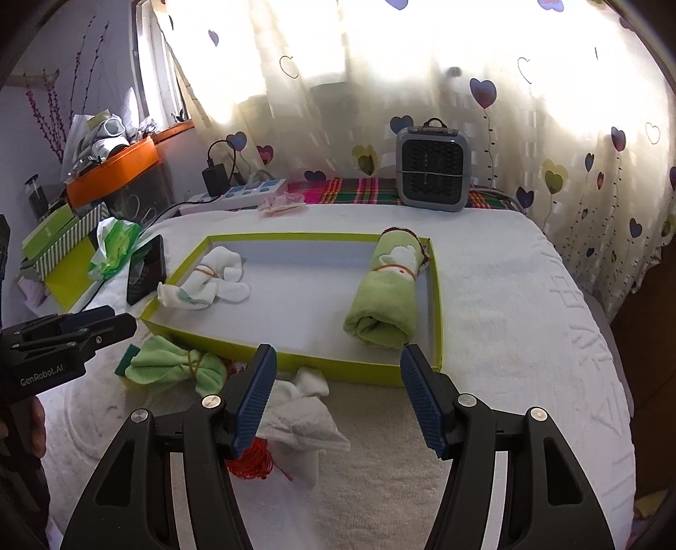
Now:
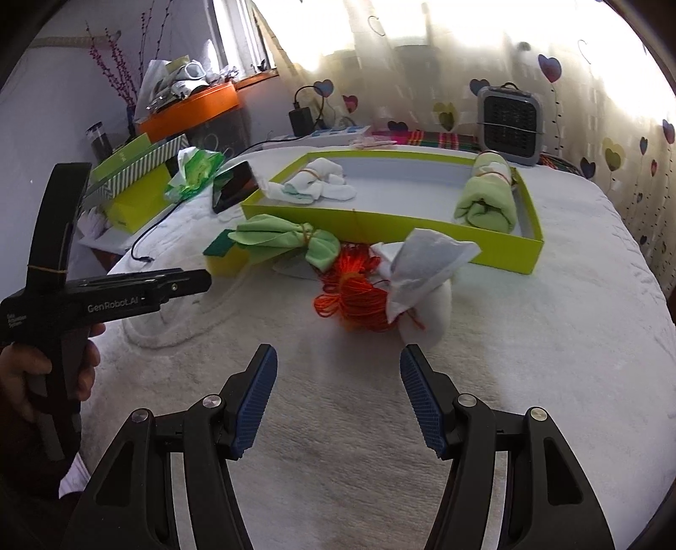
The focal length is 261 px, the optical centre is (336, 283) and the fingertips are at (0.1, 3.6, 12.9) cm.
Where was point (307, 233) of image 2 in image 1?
[193, 364]
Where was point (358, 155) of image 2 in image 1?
[258, 237]
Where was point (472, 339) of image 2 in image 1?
[354, 474]
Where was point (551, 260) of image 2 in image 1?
[463, 361]
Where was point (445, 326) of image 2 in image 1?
[314, 480]
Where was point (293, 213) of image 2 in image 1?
[182, 336]
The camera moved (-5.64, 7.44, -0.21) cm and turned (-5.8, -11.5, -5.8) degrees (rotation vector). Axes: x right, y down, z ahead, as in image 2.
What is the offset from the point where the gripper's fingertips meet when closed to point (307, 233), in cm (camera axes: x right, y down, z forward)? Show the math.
Same point in image 1: (193, 364)
Lens distortion: too large to triangulate
Estimated depth ≈ 20.3 cm
Right of the camera = (x - centre x) × depth / focal length = (307 - 336) × 20.3 / 261 = -2.3 cm
Down from the camera = (y - centre y) × depth / focal length = (233 - 283) × 20.3 / 261 = -3.9 cm
Offset = (right, down, depth) - fingertips = (-2.3, -3.9, 20.3) - (0.1, 3.6, 12.9) = (-2.4, -7.5, 7.4) cm
Between the fingers? no
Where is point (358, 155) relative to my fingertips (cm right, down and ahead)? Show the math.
Same point in image 1: (258, 237)
Lens distortion: too large to triangulate
Estimated depth ≈ 30.5 cm
Right of the camera ≈ 2.9 cm
Down from the camera ≈ -16.5 cm
Offset = (right, down, depth) - fingertips = (2.9, -16.5, 30.5) - (0.1, 3.6, 12.9) = (2.8, -20.1, 17.6) cm
Between the fingers? no
